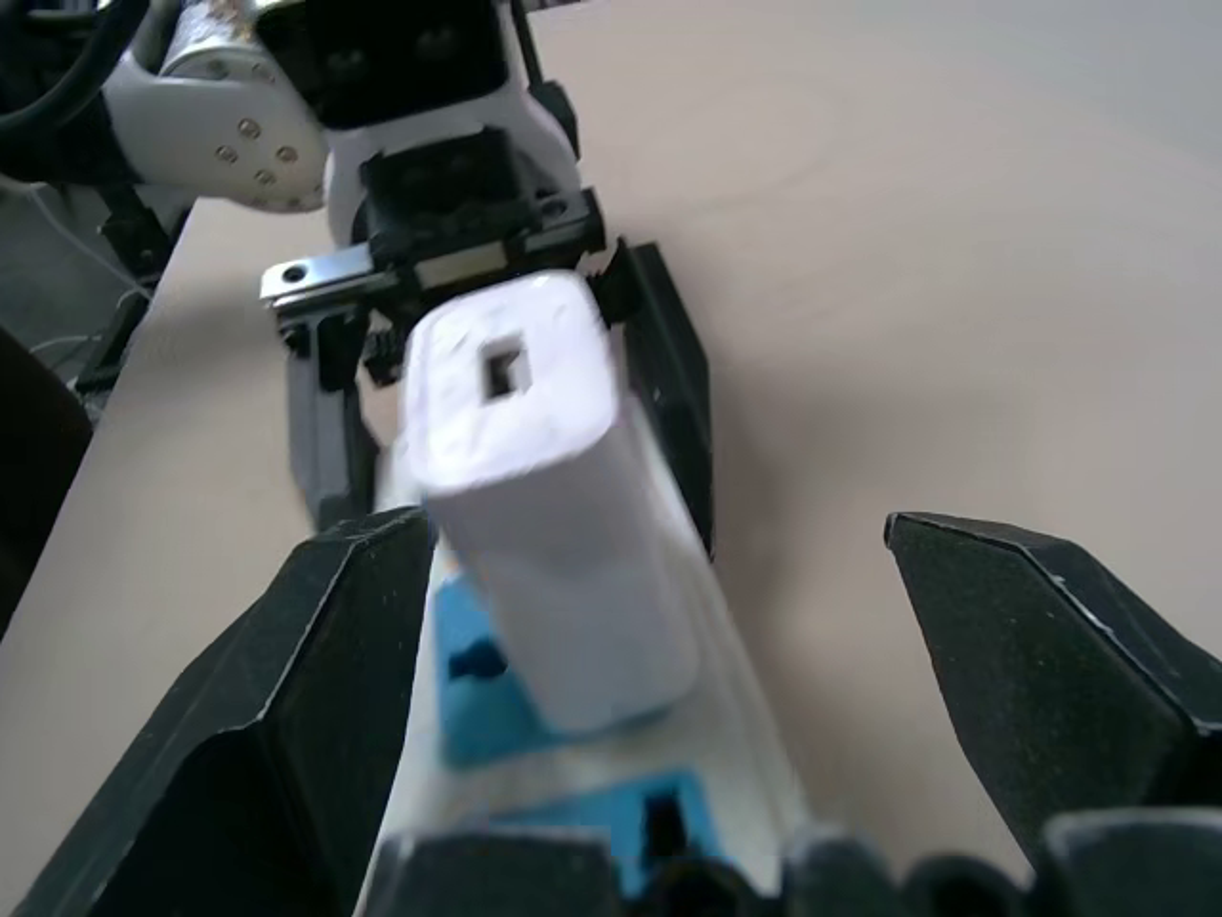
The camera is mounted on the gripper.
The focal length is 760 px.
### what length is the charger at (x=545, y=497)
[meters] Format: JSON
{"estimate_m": 0.070}

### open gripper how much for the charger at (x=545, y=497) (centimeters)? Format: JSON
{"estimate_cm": 2.8}

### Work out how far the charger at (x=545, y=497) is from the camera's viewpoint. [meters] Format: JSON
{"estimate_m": 0.094}

